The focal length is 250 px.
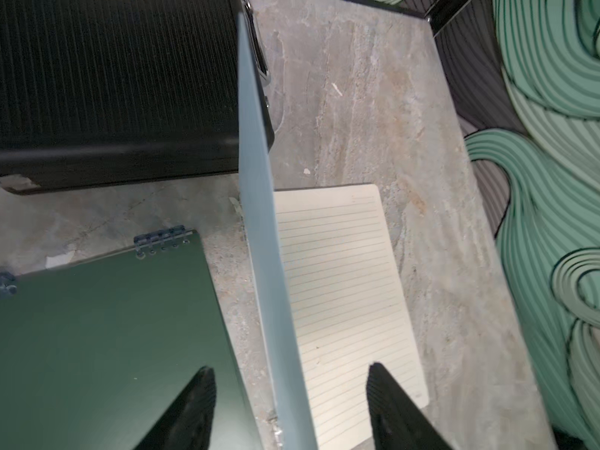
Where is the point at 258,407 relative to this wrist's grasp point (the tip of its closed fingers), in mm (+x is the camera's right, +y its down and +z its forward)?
(-36, 108, 138)

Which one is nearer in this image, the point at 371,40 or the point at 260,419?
the point at 260,419

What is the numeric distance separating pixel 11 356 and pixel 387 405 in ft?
0.853

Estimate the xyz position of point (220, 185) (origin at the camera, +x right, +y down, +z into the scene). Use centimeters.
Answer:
(-8.4, -3.8, 26.3)

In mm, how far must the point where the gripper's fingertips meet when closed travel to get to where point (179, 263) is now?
174

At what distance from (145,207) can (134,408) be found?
0.519ft

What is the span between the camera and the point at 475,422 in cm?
33.3

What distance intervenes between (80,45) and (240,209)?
16.7 centimetres

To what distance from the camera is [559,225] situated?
415 mm

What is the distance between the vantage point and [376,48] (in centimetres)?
41.2

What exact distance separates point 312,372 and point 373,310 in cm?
9.8

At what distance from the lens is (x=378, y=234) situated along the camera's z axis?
0.330m

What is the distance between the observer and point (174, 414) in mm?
68

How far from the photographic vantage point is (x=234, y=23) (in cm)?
23.5

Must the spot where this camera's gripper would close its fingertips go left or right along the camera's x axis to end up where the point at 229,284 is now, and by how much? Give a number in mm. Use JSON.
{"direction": "left", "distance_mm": 67}

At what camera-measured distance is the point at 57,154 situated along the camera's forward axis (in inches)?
6.42

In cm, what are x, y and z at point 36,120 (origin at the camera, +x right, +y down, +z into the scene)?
(-17.4, -6.4, 16.0)

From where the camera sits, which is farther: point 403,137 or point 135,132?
point 403,137

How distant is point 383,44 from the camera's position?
0.422m

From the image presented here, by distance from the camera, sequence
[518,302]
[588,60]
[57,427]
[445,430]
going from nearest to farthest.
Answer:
[57,427]
[445,430]
[588,60]
[518,302]

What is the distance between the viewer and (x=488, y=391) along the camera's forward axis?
354 millimetres

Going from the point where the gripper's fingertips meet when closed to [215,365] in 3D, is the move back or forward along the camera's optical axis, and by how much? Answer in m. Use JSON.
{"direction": "forward", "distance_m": 0.131}

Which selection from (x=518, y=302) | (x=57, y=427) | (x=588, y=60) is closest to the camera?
(x=57, y=427)

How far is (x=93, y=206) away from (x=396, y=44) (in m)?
0.488

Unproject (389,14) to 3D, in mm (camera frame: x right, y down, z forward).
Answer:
(153, -339, 447)

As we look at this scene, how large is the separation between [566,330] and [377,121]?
1.443ft
